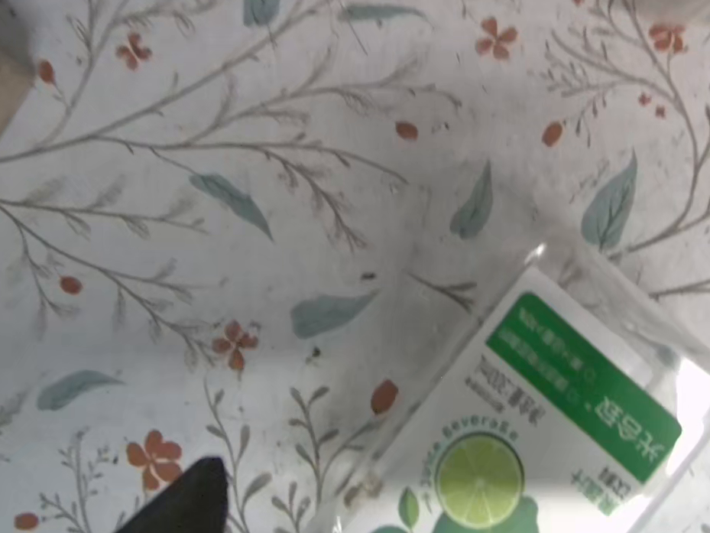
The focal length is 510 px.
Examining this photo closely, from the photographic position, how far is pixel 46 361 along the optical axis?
21.7 centimetres

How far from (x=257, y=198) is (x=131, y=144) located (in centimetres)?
4.9

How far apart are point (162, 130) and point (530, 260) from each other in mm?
135

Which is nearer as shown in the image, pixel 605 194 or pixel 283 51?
pixel 605 194

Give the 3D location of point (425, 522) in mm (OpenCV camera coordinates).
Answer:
(20, 61, 142)

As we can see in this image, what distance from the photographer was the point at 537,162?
0.161 metres

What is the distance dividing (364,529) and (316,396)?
52 mm

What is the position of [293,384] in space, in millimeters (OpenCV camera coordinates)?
(-18, 36, 193)

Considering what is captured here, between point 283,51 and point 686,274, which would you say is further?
point 283,51

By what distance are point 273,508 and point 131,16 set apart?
0.168 metres

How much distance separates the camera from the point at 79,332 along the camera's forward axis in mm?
213

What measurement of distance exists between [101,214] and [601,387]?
0.577 ft

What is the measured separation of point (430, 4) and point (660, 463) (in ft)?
0.481

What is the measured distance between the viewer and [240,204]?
0.192 metres

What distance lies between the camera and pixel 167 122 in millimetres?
197

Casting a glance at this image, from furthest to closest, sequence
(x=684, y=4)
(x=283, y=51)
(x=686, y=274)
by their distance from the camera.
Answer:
(x=283, y=51)
(x=686, y=274)
(x=684, y=4)

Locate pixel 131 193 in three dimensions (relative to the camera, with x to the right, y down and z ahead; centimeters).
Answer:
(-7.5, -2.6, 20.3)

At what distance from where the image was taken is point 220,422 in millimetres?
201

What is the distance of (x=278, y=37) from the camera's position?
7.20 inches

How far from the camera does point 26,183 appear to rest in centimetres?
21.4

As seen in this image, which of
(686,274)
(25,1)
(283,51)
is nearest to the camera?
(686,274)

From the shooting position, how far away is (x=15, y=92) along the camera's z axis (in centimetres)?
20.7

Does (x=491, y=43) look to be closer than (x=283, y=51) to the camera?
Yes
